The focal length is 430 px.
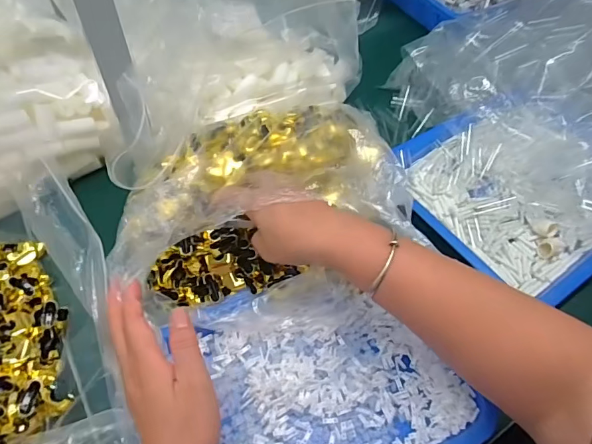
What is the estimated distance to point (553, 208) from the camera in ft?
1.756

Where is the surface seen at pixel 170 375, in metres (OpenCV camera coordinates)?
(-0.092, 0.112, 0.310)

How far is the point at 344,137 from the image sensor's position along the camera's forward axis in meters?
0.469

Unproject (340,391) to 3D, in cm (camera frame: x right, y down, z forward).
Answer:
(4.2, 15.7, 39.7)

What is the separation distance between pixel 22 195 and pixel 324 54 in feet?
1.492

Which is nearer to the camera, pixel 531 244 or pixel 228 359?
pixel 228 359

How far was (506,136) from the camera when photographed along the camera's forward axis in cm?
59.4

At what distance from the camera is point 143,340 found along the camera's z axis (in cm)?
32.7

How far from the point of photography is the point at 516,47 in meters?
0.636

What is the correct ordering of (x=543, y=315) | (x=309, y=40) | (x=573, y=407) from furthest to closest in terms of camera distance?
(x=309, y=40) → (x=543, y=315) → (x=573, y=407)

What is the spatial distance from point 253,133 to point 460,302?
0.305 m

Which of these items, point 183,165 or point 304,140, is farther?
point 304,140

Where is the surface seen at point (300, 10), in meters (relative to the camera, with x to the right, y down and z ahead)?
(0.007, -0.282, 0.568)

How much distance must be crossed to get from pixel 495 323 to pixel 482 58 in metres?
0.477

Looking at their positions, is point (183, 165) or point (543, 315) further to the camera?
point (183, 165)

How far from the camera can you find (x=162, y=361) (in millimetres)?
317

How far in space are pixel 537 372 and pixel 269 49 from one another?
0.515 m

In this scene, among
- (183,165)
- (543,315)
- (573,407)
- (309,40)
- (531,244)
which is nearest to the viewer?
(573,407)

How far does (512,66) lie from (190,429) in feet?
2.083

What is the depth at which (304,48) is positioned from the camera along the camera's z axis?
0.667 meters

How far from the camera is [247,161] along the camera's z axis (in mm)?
482

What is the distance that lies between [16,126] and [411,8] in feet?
2.217

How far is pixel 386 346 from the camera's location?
0.423 metres
